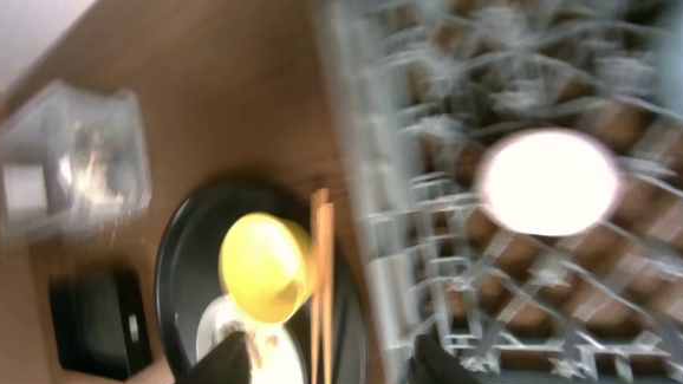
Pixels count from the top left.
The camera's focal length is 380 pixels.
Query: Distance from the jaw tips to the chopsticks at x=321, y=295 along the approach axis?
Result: Around 10.2 in forward.
